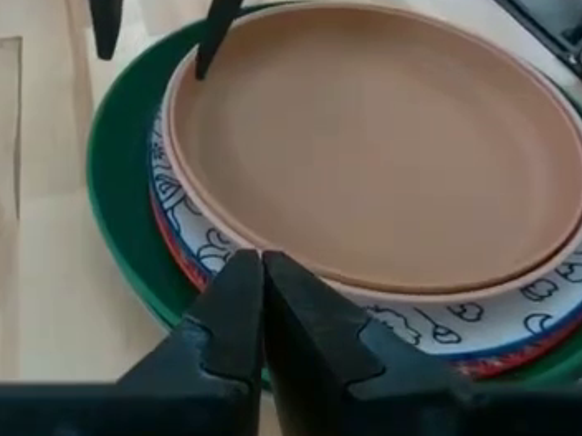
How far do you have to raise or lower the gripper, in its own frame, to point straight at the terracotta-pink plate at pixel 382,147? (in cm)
2.3 cm down
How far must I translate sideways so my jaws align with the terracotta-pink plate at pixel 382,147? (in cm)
7.6 cm right
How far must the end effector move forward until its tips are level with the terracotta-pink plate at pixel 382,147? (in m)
0.166 m
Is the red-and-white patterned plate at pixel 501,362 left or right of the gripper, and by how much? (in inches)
3.7 in right
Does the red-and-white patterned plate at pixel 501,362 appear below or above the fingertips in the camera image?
below
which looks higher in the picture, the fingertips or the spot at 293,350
the fingertips
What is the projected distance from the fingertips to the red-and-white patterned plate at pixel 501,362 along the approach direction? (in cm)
6.0 cm
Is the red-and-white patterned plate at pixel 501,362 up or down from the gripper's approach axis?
down
